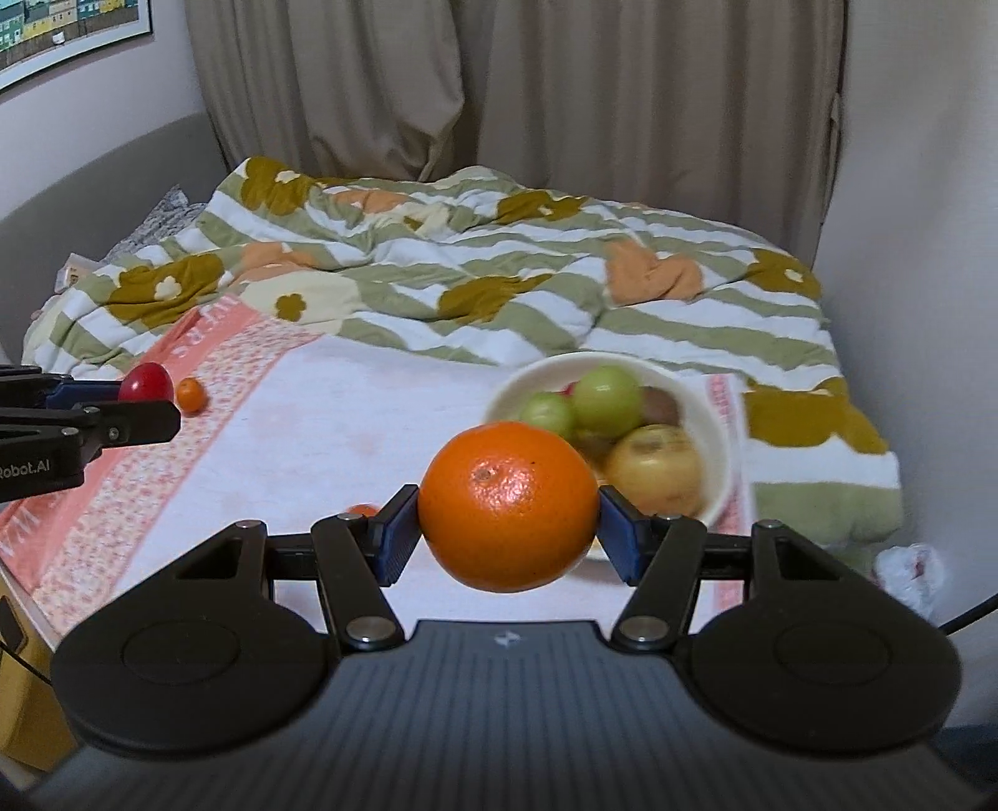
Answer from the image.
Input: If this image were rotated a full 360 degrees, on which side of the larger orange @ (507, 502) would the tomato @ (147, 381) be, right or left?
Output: Left
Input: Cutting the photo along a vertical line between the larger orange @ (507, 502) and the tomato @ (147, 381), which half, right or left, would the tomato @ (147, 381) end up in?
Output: Left
